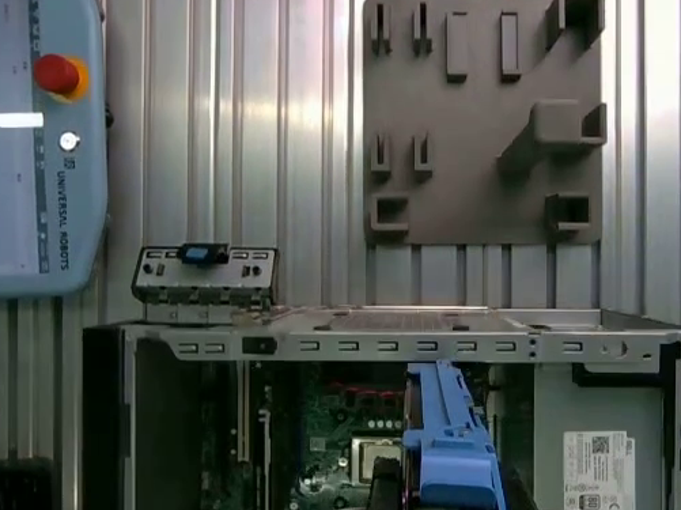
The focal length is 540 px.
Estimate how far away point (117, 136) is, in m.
0.471
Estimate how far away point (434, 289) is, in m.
0.470
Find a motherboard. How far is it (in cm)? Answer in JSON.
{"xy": [335, 438], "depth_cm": 45.5}
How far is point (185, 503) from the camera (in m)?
0.414
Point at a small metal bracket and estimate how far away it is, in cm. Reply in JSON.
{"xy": [204, 280], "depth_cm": 33.7}
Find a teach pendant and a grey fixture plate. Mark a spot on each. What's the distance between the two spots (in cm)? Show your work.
Teach pendant: at (34, 112), depth ≈ 43.2 cm
Grey fixture plate: at (483, 117), depth ≈ 46.4 cm
Offset across the image ≈ 36.8 cm
Depth offset = 46.4 − 43.2 = 3.2 cm
Straight-line distance = √(offset across the image² + depth offset²) = √(36.8² + 3.2²) = 36.9 cm
